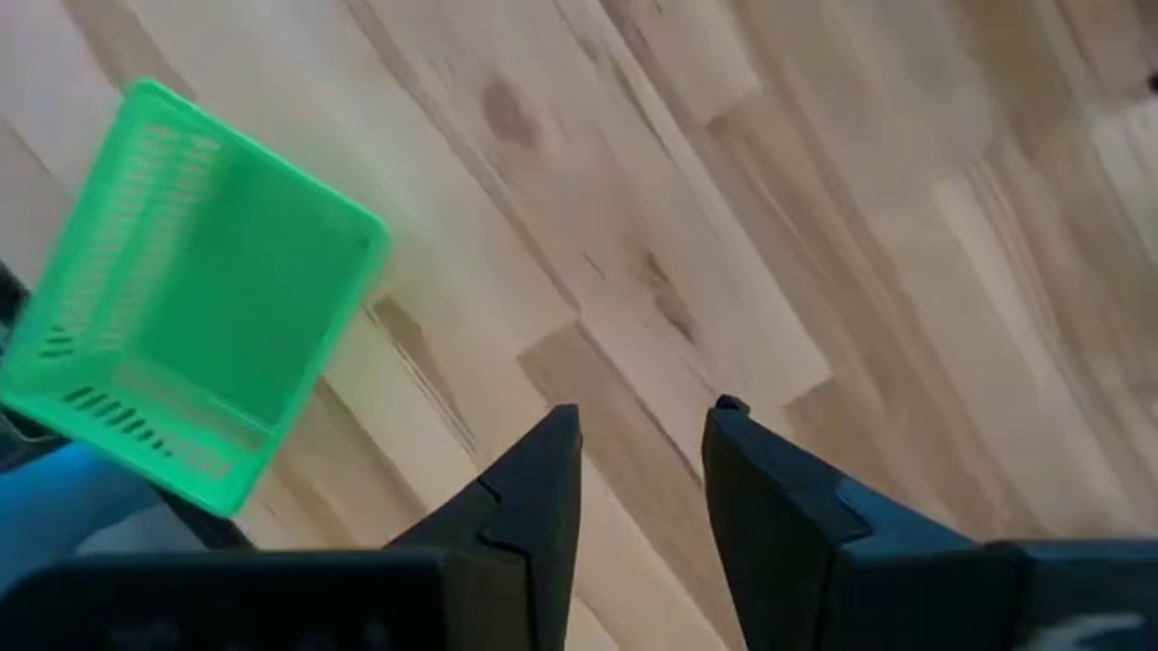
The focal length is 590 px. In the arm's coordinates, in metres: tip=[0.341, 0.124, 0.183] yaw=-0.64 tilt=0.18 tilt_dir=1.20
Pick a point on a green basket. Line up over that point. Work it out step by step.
Green basket: pixel (214, 264)
Going straight down, the gripper lands at: (630, 295)
Gap right in the picture ≈ -0.206 m
Gap up in the picture ≈ 0.016 m
Picture right, in the arm's axes = (cos(yaw), sin(yaw)) = (cos(-0.64), sin(-0.64)) = (0.802, -0.597)
Picture up, in the arm's axes = (-sin(yaw), cos(yaw)) = (0.597, 0.802)
Move = gap right × picture right + gap up × picture up = -0.206 × (0.802, -0.597) + 0.016 × (0.597, 0.802) = (-0.156, 0.136) m
New position = tip + move = (0.341, 0.124) + (-0.156, 0.136) = (0.185, 0.260) m
Length of the move = √((-0.156)² + 0.136²) = 0.207 m
Lined up before moving (within 0.02 m)? 0.207 ≥ 0.02, so no
